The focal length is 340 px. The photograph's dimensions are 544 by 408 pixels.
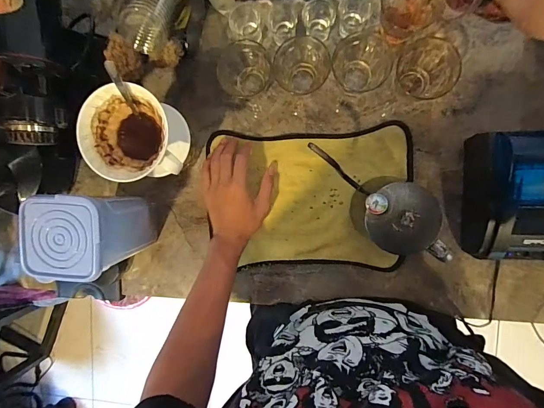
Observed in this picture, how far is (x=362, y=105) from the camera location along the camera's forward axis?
54.4 cm

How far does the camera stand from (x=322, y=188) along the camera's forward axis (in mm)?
556

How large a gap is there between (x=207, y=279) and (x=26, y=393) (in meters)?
1.741

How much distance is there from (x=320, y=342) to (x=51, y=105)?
435 millimetres

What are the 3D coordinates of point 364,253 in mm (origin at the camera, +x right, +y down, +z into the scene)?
(148, 80, 555)

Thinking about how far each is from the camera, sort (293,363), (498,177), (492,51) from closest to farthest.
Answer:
(293,363)
(498,177)
(492,51)

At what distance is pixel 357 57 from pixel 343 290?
368mm

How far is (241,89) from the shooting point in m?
0.555

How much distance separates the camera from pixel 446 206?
1.782 ft

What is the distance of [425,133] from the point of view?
538mm

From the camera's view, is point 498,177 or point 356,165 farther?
point 356,165

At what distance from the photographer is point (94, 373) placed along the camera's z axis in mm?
1571

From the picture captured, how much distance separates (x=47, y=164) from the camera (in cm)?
52.6

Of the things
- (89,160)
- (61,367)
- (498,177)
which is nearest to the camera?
(89,160)

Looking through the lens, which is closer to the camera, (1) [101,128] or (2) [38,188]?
(1) [101,128]

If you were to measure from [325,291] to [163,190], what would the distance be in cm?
32.3

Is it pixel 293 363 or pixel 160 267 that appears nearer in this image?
pixel 293 363

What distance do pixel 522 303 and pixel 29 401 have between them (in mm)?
2038

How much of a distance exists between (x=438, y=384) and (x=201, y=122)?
48.0 cm

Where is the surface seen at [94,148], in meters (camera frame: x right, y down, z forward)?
(-0.220, -0.069, 0.414)

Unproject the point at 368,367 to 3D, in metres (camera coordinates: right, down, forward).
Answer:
(0.089, 0.152, 0.321)

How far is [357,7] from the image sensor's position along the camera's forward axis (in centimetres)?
51.7

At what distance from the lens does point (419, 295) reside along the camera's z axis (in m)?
0.555
